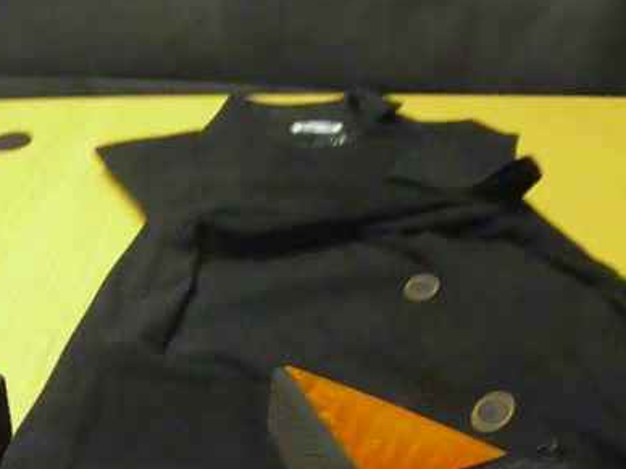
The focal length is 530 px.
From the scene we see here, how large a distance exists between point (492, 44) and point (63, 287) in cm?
68.3

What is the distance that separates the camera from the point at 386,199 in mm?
352

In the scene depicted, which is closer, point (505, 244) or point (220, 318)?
point (220, 318)

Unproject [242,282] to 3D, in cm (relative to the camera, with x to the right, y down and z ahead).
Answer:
(-4.0, 3.2, 30.0)

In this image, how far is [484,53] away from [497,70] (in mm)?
35

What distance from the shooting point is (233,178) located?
1.260ft

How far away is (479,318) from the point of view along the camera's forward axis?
286mm

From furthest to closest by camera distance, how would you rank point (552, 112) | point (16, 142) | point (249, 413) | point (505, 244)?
point (552, 112) → point (16, 142) → point (505, 244) → point (249, 413)

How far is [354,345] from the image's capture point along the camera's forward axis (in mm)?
266

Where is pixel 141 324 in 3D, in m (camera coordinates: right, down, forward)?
(-0.084, 0.055, 0.249)

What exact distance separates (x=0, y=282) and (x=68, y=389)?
0.354 feet

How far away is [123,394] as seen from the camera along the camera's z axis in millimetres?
221

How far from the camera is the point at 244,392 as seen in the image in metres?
0.236

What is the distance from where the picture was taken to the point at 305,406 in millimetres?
130

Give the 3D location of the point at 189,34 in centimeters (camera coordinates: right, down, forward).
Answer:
(-17.1, -33.3, 68.3)

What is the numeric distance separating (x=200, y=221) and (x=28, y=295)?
117 millimetres

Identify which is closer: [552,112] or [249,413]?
[249,413]

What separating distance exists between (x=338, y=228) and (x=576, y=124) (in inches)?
16.51

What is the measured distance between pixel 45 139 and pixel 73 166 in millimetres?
89

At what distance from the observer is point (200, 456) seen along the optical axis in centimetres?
20.4

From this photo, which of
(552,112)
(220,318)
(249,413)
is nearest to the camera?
(249,413)

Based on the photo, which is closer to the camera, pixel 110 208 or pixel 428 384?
pixel 428 384

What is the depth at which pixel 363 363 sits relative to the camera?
0.256 meters
